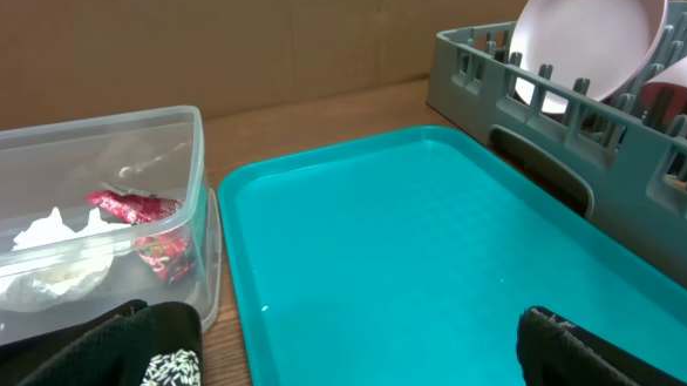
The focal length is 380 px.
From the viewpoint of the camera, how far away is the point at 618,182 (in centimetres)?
33.0

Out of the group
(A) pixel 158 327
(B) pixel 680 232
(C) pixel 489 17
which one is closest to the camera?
(A) pixel 158 327

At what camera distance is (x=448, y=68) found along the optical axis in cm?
52.9

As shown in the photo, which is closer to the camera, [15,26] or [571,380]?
[571,380]

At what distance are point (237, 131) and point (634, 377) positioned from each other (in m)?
0.535

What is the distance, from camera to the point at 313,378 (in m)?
0.249

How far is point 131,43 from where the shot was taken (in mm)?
496

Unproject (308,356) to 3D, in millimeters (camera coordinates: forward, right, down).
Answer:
(262, -24, 112)

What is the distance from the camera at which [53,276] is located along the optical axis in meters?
0.222

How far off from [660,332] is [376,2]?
0.527 metres

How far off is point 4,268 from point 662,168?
447mm

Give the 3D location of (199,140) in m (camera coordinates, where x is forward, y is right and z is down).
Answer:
(0.304, -0.116, -0.043)

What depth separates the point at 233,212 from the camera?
38.4cm

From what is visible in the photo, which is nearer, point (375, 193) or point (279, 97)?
point (375, 193)

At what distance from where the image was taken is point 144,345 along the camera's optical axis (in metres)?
0.091

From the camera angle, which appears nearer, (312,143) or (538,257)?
(538,257)

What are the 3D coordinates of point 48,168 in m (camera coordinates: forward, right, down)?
(0.350, -0.277, -0.023)

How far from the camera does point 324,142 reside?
0.508m

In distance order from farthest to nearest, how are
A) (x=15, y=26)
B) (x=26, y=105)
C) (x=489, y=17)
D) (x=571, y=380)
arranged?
(x=489, y=17)
(x=26, y=105)
(x=15, y=26)
(x=571, y=380)

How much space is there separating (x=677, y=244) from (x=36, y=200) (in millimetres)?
561

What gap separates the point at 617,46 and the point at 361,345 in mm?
418

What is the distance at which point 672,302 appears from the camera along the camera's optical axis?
0.276 meters

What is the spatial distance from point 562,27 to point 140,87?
1.864 ft
